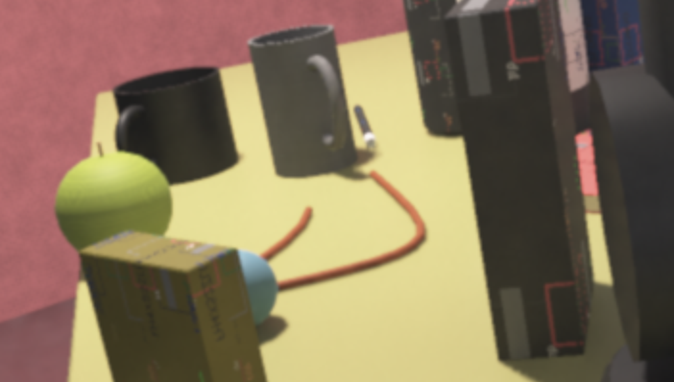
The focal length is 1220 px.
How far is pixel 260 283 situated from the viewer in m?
0.636

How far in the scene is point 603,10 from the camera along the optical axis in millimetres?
901

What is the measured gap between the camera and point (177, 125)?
964 millimetres

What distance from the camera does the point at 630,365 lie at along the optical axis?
450 millimetres

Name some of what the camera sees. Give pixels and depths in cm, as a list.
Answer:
- mug (304, 100): 90.9 cm

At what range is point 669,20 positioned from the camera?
0.373m
